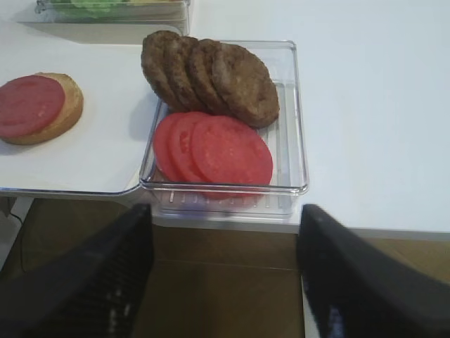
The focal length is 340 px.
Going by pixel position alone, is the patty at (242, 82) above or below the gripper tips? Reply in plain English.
In the picture, the patty at (242, 82) is above the gripper tips.
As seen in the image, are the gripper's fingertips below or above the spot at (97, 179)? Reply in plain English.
In the image, the gripper's fingertips are below the spot at (97, 179).
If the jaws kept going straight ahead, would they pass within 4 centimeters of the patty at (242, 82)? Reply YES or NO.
YES
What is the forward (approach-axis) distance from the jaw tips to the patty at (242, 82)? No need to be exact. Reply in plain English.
Depth-wise, along the approach, the patty at (242, 82) lies in front of the fingers by 9 inches.
